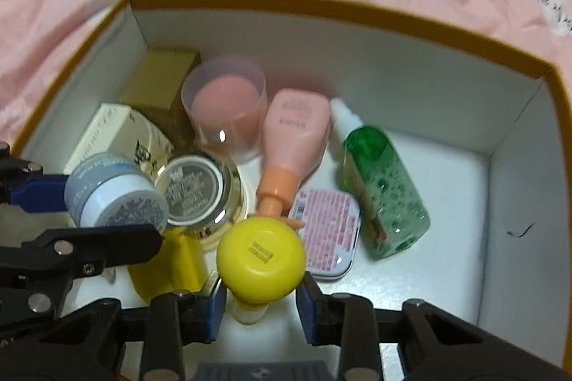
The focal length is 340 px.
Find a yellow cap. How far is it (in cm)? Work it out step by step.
Position in the image: (261, 258)
Endpoints: (228, 230), (283, 297)
Span in the image = √((283 - 228)² + (297 - 230)²) = 87 px
Real span ≈ 3.5 cm
Distance = focal length × real span / span in the image = 340 × 3.5 / 87 = 13.7 cm
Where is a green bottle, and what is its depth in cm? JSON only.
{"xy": [375, 176], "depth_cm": 20.3}
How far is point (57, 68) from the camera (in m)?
0.271
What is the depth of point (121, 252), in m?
0.125
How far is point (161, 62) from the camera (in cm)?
24.0
